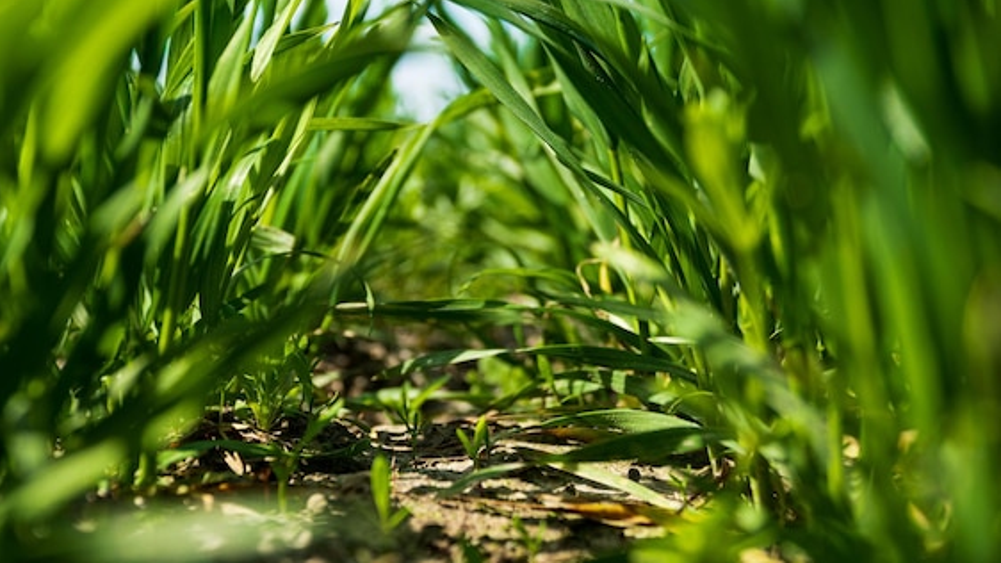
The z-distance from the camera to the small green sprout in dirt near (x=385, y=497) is 425mm.
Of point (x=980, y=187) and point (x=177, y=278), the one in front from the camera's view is point (x=980, y=187).
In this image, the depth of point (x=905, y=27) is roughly 352mm.
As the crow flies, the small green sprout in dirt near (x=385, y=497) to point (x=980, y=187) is 163mm.
